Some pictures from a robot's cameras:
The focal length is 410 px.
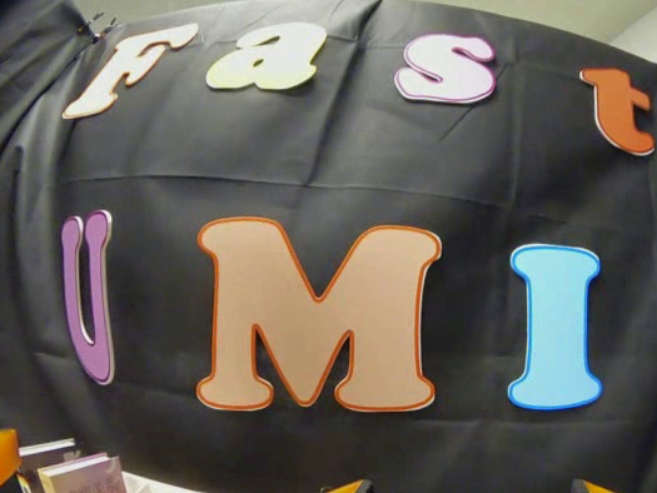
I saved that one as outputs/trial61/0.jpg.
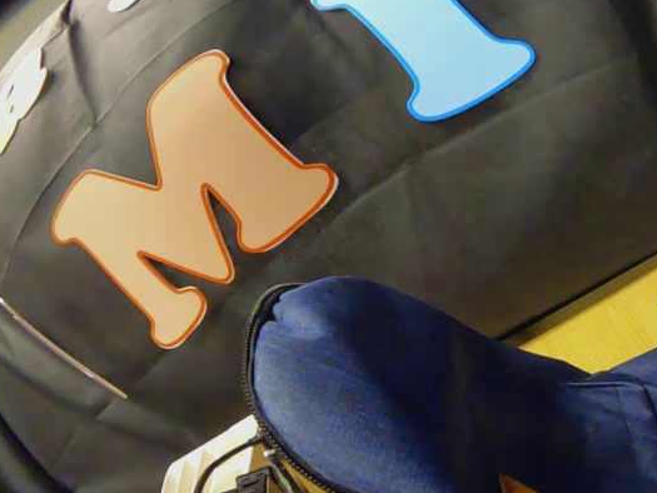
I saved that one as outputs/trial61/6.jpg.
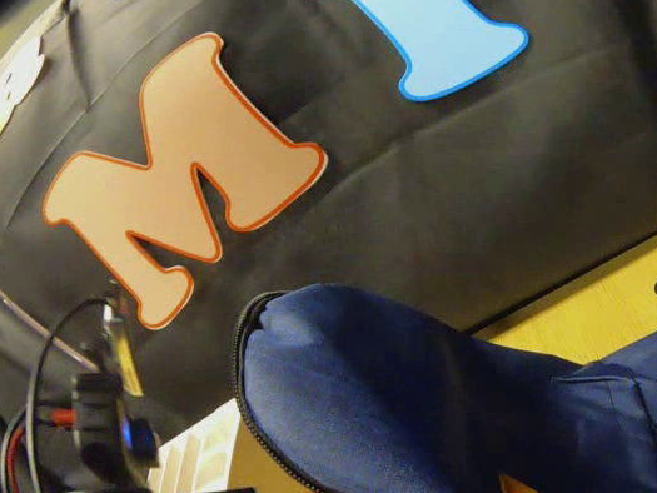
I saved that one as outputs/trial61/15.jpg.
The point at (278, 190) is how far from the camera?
Somewhere near 49.7 cm.
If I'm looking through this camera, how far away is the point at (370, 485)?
Depth: 8.8 cm.
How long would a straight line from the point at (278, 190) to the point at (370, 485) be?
44.1 cm
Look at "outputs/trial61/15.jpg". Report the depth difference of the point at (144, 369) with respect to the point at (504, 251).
Something like 17.2 cm.
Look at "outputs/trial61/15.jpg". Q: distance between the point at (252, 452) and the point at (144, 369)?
~31.7 cm
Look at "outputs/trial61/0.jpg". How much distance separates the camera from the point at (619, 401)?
Depth: 49.7 cm.
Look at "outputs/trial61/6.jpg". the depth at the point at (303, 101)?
Around 46.4 cm.
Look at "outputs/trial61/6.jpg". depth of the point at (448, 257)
It's about 47.4 cm away.
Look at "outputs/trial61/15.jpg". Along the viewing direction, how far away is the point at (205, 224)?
It's about 52.1 cm away.
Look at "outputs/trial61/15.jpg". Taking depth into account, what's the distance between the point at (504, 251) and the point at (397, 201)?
Estimated: 15.3 cm.
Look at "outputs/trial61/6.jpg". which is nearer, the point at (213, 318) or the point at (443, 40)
The point at (443, 40) is closer to the camera.
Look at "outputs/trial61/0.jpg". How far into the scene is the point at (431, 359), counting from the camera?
Estimated at 57.4 cm.
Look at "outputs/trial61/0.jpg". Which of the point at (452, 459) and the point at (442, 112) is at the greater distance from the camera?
Farther: the point at (442, 112)
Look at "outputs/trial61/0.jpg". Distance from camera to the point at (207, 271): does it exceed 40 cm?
yep
